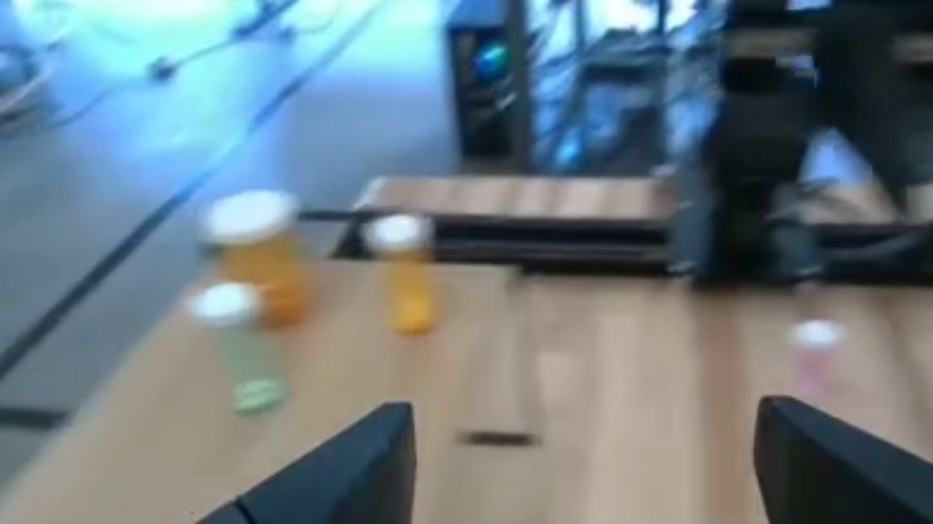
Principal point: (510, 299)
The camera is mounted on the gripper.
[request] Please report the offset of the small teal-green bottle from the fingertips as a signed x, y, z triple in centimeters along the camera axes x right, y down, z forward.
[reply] [-14.0, -1.6, 24.6]
